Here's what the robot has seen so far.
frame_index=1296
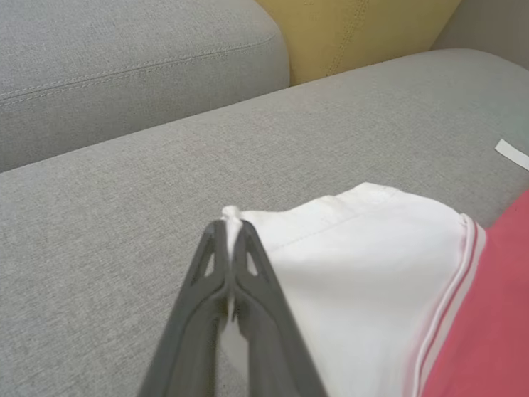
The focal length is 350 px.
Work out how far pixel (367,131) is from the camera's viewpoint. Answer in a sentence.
Looking through the camera, pixel (367,131) is about 30.7 centimetres away.
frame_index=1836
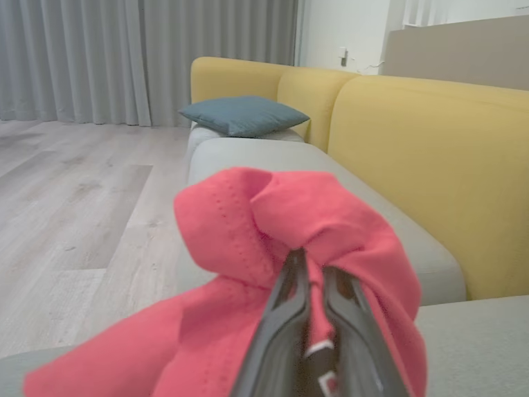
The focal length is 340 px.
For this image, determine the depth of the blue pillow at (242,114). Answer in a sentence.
The depth of the blue pillow at (242,114) is 164.1 centimetres.
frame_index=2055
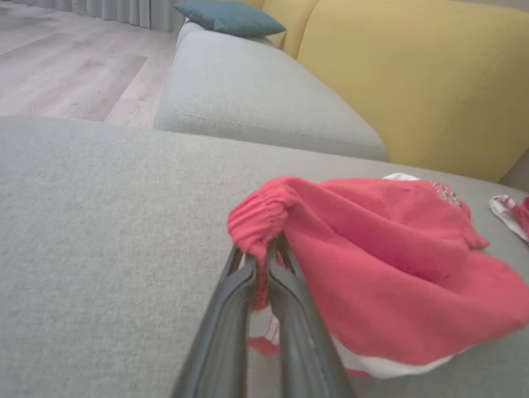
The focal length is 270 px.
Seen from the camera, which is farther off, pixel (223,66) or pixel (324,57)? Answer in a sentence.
In terms of distance to the camera, between pixel (223,66) and pixel (324,57) the larger belongs to pixel (324,57).
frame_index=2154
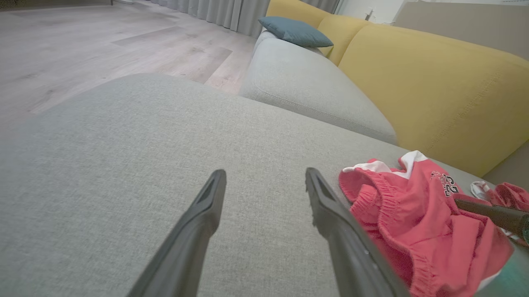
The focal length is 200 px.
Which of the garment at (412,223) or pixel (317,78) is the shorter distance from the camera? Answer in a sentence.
Of the garment at (412,223) and pixel (317,78), the lower depth value goes to the garment at (412,223).
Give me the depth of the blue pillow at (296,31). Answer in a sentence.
Relative to the camera, the blue pillow at (296,31) sits at a depth of 150.0 centimetres.
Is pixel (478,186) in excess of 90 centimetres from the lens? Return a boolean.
false
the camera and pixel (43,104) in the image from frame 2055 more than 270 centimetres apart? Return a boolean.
false
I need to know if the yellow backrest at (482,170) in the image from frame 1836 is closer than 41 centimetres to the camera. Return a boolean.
false
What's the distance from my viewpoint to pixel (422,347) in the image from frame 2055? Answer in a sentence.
The distance between the lens and pixel (422,347) in the image from frame 2055 is 12.4 centimetres.
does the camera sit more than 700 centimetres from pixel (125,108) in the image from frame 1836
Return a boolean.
false
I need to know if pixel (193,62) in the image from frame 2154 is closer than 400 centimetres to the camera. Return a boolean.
true
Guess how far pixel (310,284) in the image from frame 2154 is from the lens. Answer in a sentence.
The estimated depth of pixel (310,284) in the image from frame 2154 from the camera is 16.7 centimetres.
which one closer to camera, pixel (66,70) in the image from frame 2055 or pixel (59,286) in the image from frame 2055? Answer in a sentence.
Pixel (66,70) in the image from frame 2055 and pixel (59,286) in the image from frame 2055 differ in depth, and the closer of them is pixel (59,286) in the image from frame 2055.
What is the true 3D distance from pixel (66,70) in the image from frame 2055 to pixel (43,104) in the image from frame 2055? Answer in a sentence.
The direct distance between pixel (66,70) in the image from frame 2055 and pixel (43,104) in the image from frame 2055 works out to 49.5 centimetres.
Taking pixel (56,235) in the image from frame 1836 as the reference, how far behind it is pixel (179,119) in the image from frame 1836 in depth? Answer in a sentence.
The front-to-back separation from pixel (56,235) in the image from frame 1836 back to pixel (179,119) in the image from frame 1836 is 225.7 centimetres.
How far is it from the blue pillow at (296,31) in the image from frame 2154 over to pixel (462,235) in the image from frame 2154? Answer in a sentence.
A string stretched from the blue pillow at (296,31) in the image from frame 2154 to pixel (462,235) in the image from frame 2154 would measure 165.8 centimetres.
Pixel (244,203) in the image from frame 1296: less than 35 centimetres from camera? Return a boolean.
true
